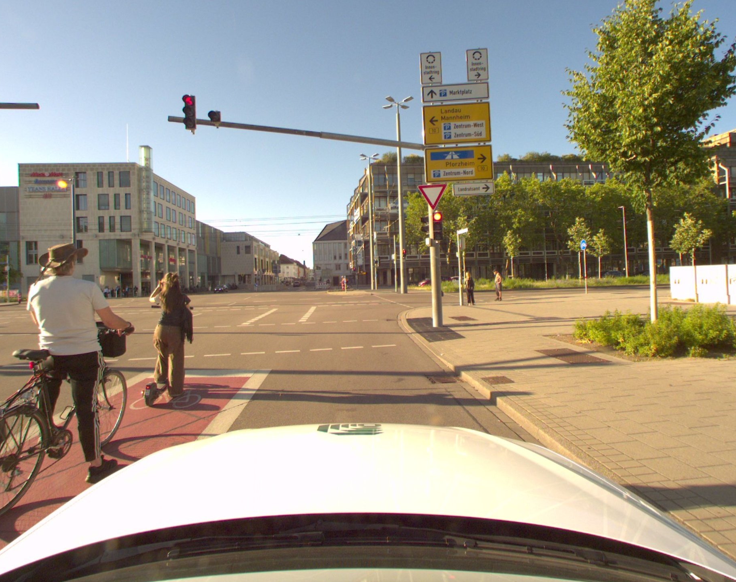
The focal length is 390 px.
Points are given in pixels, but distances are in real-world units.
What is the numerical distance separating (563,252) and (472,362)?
65717mm

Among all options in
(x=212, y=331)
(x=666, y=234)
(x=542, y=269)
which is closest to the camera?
(x=212, y=331)

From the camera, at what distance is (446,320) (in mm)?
12774

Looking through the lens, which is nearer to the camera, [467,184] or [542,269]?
[467,184]

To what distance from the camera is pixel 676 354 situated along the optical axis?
6.49 m

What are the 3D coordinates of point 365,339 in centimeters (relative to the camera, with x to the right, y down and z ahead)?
(-10, 114, 934)

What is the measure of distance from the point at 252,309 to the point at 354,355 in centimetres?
1294

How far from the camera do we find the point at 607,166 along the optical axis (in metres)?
7.68

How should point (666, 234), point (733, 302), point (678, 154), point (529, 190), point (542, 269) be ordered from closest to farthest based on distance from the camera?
point (678, 154), point (733, 302), point (529, 190), point (666, 234), point (542, 269)

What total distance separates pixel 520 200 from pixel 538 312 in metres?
50.0

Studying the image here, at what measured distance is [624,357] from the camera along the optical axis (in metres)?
6.64

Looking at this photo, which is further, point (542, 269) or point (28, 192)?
point (542, 269)

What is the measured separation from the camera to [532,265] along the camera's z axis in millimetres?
74275

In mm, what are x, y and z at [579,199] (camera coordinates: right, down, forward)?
(31871, -13724, 61214)

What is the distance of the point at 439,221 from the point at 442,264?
12045 mm

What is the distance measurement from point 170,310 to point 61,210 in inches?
2763

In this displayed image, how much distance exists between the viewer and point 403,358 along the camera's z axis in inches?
288

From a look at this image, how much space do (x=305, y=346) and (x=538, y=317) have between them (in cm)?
774

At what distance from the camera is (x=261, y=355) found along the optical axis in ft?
24.9

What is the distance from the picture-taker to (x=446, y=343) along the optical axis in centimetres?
867

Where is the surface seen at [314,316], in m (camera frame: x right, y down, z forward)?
(-2.13, 0.97, 14.93)

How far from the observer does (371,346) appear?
8498 millimetres

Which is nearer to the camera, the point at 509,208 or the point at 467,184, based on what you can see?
the point at 467,184
